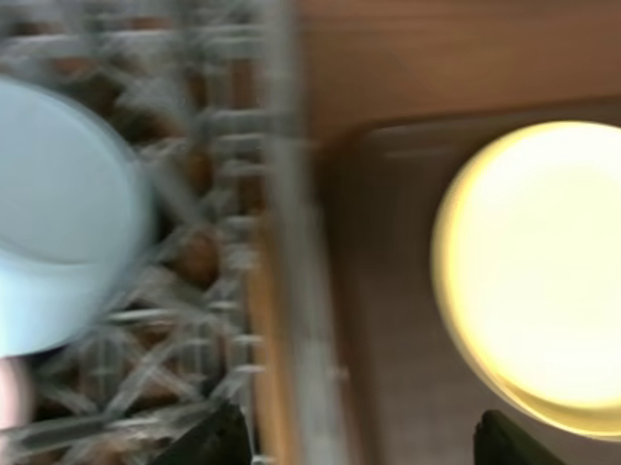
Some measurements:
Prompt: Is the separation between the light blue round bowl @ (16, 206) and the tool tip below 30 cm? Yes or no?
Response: yes

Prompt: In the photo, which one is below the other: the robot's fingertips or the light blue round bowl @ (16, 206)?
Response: the robot's fingertips

